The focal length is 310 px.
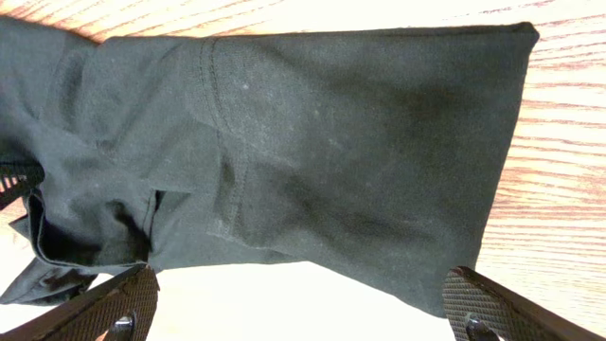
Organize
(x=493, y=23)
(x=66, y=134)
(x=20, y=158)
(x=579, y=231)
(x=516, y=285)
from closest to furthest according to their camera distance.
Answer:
(x=493, y=23)
(x=579, y=231)
(x=516, y=285)
(x=66, y=134)
(x=20, y=158)

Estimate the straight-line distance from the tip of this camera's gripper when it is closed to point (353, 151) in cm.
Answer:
9.9

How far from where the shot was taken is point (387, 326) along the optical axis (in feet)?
0.788

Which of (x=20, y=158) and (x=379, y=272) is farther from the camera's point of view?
(x=20, y=158)

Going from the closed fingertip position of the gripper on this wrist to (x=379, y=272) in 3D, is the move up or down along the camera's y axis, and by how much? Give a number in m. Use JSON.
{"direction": "down", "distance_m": 0.030}

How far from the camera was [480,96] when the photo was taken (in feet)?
0.502

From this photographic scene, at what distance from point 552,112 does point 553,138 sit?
14mm

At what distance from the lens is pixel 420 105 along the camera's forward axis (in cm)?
16.1

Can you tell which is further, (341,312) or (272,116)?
(341,312)

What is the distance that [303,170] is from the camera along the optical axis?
19.3cm

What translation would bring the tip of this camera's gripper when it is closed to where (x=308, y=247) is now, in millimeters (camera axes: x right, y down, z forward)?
(5, 16, 104)

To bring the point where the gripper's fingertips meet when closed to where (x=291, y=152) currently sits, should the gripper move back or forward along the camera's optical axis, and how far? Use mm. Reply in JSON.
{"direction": "forward", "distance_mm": 94}

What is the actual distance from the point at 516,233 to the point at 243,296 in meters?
0.227

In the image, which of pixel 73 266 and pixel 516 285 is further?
pixel 73 266

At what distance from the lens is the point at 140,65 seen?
8.00 inches

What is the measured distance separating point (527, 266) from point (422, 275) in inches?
2.43

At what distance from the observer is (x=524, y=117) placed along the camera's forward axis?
0.502 ft

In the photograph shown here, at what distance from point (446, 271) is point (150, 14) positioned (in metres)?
0.250

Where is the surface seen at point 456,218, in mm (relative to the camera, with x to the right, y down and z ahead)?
(90, 28, 176)

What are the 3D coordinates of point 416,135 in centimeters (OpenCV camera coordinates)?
(6.3, -1.8, 16.6)

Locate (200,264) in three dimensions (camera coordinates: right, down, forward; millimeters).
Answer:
(-88, 85, 271)

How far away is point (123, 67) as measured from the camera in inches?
8.11

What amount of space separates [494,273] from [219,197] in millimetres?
186

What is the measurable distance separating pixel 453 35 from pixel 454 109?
0.036m

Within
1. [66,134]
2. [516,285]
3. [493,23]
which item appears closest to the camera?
[493,23]

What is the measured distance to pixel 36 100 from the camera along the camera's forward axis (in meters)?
0.237

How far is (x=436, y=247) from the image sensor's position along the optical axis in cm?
18.2
